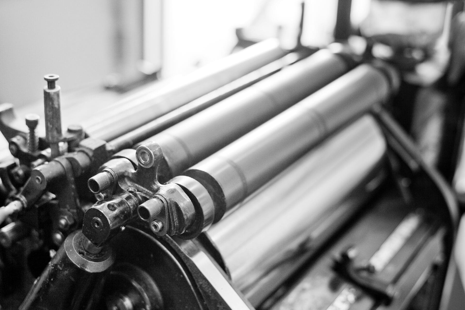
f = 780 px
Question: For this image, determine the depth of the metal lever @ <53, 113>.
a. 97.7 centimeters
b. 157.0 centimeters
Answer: a

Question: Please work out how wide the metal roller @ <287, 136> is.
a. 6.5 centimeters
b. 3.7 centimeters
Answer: a

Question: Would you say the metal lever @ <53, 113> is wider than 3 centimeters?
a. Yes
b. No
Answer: b

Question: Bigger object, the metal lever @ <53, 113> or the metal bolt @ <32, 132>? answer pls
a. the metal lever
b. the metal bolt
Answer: a

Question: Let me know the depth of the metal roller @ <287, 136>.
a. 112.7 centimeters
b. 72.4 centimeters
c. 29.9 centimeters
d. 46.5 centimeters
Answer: a

